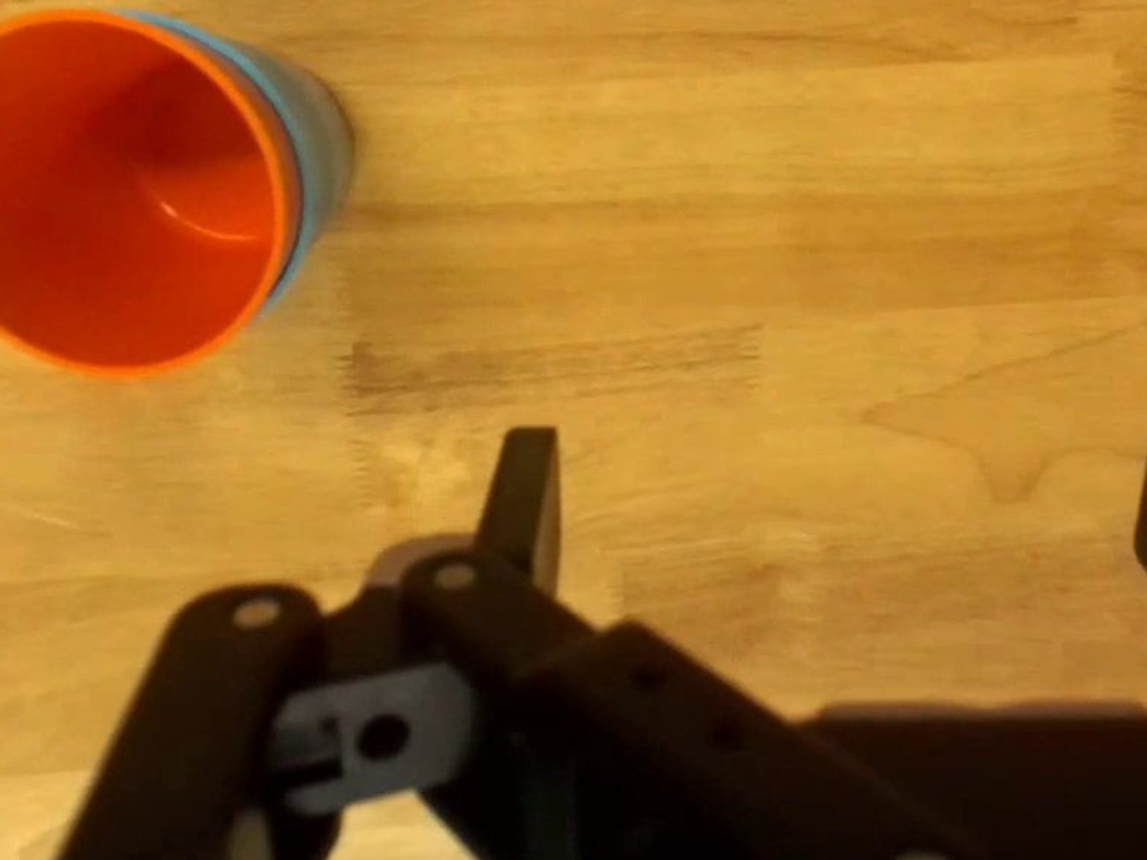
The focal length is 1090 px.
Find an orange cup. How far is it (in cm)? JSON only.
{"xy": [100, 197], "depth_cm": 28.9}
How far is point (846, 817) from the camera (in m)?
0.073
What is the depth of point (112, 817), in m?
0.081
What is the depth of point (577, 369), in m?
0.348
